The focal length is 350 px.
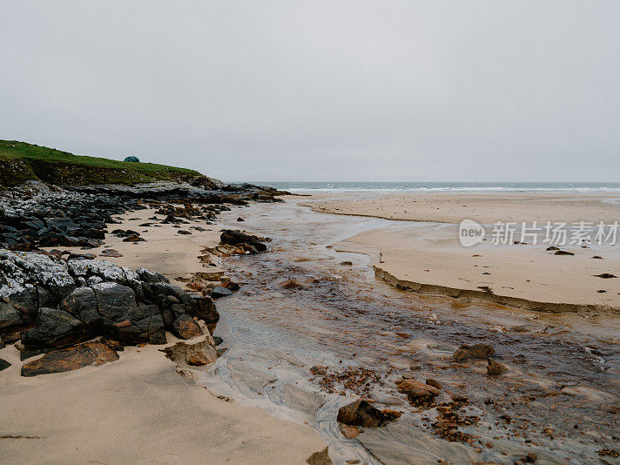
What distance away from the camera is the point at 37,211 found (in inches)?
592

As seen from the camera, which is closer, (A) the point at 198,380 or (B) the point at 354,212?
(A) the point at 198,380

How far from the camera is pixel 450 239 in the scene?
51.0ft

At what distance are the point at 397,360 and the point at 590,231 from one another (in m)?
17.7

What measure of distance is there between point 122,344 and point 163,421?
2013 mm

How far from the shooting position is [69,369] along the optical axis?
4251mm

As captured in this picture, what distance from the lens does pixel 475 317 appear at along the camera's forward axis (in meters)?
6.94

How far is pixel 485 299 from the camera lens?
786 centimetres

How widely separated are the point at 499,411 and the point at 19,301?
6491mm

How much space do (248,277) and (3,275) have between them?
5.67 m

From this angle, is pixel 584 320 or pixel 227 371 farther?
pixel 584 320

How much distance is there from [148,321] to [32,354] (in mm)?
1456

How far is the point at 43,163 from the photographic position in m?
38.5

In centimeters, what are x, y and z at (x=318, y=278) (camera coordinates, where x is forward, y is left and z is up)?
(983, -23, -130)

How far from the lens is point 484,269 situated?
9.81m

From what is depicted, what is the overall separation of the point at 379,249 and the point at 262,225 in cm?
994

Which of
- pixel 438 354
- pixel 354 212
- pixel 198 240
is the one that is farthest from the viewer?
pixel 354 212

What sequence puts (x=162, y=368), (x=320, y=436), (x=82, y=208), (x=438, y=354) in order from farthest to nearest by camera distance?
1. (x=82, y=208)
2. (x=438, y=354)
3. (x=162, y=368)
4. (x=320, y=436)

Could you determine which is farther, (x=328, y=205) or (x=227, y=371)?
(x=328, y=205)

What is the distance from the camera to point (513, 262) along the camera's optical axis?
10.5 metres

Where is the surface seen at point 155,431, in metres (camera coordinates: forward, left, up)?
(3.30, 1.49, -1.91)

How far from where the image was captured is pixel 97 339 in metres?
4.92

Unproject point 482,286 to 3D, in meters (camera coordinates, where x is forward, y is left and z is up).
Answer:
(8.34, -4.12, -1.28)
